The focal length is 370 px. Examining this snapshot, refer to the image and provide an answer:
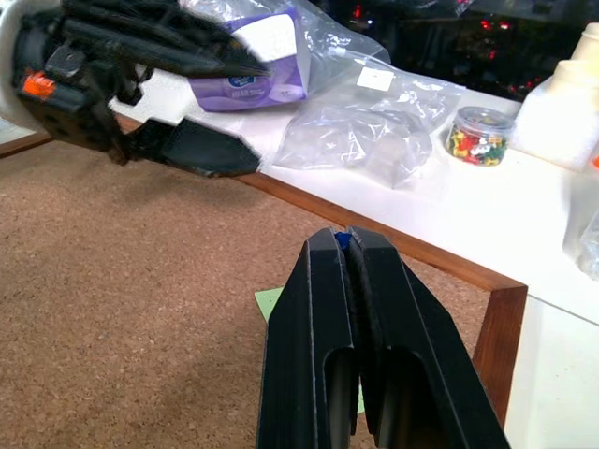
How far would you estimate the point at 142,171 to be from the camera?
290 millimetres

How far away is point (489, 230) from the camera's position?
0.920ft

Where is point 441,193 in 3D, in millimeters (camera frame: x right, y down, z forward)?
(126, -26, 316)

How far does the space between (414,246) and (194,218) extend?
0.15 metres

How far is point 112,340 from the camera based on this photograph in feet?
0.58

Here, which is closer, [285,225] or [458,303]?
[458,303]

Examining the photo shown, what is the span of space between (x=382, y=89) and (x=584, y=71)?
0.20 m

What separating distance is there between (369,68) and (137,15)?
37.4cm

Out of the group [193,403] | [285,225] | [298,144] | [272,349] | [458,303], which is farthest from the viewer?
[298,144]

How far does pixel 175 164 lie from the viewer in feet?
0.67

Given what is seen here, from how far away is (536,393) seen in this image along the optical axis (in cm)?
17.9

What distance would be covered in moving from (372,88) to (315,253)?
40.9 cm

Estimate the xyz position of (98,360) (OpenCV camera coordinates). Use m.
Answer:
(-0.090, 0.063, 0.167)

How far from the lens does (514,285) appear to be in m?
0.23

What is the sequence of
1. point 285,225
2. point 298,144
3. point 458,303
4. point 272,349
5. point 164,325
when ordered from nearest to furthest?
point 272,349 < point 164,325 < point 458,303 < point 285,225 < point 298,144

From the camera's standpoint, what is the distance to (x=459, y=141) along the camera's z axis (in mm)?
365

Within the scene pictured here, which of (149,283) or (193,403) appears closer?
(193,403)

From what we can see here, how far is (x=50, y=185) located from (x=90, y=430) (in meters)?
0.19

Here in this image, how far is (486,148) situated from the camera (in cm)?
36.0

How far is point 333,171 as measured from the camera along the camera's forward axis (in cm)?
33.1

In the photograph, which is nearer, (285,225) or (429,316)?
(429,316)

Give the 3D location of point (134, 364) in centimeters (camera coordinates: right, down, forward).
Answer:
(-7.4, 6.4, 16.8)

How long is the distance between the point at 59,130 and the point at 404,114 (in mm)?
326
